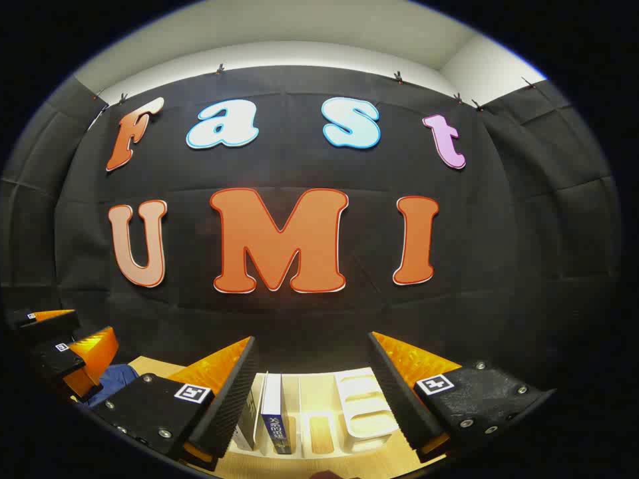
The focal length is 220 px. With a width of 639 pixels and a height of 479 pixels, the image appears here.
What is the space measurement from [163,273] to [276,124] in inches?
23.57

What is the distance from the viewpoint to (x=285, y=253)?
528 millimetres

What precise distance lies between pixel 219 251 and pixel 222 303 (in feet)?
0.55

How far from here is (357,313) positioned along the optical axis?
578mm

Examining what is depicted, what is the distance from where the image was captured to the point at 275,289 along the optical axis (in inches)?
21.12

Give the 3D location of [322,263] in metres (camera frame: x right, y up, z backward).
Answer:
(0.008, -0.070, -0.543)

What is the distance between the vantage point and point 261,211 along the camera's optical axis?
51.8cm

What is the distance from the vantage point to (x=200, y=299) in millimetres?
520

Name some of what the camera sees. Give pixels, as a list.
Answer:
- blue-spined book (273, 412)
- schoolbag (115, 378)
- bookshelf (365, 406)

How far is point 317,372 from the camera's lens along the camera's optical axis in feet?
1.97

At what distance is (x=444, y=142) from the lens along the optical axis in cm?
62.7

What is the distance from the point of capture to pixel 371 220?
566 millimetres

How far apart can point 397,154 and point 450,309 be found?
0.61 m

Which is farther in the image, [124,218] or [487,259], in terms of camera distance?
[487,259]

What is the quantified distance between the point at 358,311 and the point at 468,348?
2.013ft

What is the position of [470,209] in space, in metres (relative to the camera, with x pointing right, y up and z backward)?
(0.545, 0.123, -0.627)

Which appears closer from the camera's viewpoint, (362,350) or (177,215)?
(177,215)

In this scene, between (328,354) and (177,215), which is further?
(328,354)
